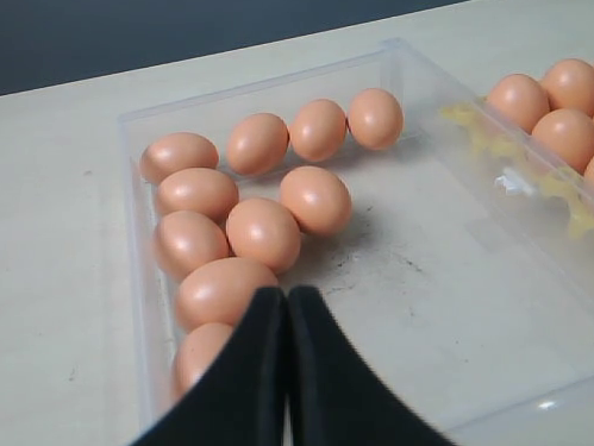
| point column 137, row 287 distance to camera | 368 millimetres |
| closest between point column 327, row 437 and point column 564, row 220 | point column 327, row 437 |
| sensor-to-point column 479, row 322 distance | 324 millimetres |
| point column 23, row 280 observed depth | 385 millimetres |
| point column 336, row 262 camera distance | 366 millimetres |
